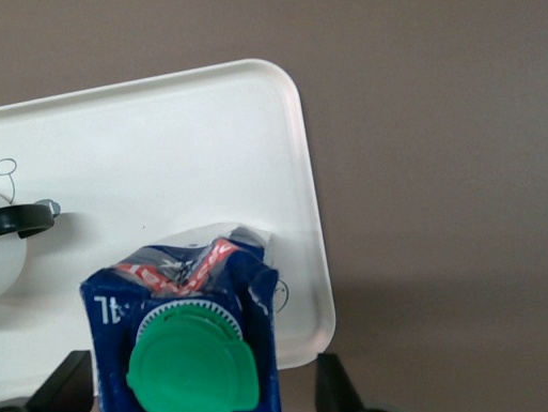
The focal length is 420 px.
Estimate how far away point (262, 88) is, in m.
0.302
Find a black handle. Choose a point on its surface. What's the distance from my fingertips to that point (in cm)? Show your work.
Where the fingertips would meet: at (208, 366), depth: about 16.4 cm
Black handle: at (32, 218), depth: about 26.3 cm
Ahead = object depth - fingertip depth = 26.3 - 16.4 = 9.9 cm
Right of the fingertips: about -11.9 cm
Down from the fingertips: about -5.8 cm
Straight-line distance = sqrt(ahead^2 + right^2 + down^2) = sqrt(9.9^2 + (-11.9)^2 + (-5.8)^2) = 16.5 cm
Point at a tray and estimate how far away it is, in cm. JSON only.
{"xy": [141, 161], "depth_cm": 30.9}
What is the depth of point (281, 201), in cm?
30.2
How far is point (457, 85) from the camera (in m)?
0.295
